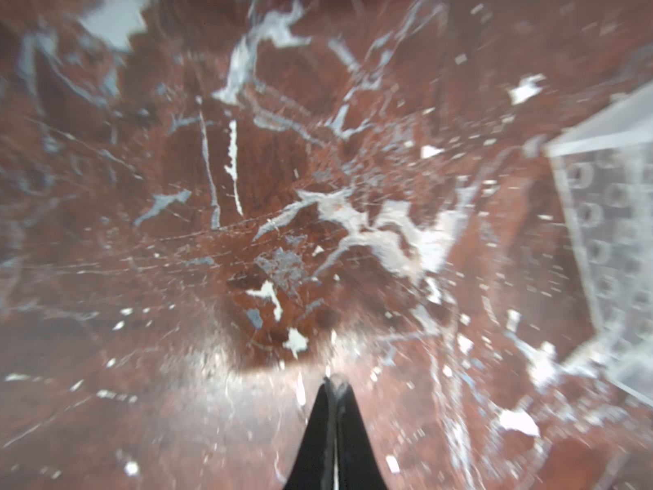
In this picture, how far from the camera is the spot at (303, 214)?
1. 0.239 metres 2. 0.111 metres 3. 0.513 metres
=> 2.
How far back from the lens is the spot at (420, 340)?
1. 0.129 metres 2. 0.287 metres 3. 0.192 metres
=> 1.
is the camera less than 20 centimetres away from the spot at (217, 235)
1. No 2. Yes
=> 2.
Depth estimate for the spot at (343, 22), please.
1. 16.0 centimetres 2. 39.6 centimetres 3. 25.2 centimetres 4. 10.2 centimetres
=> 4.
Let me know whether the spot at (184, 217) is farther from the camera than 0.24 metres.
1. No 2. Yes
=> 1.
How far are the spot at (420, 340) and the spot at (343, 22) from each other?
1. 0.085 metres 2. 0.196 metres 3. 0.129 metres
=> 3.
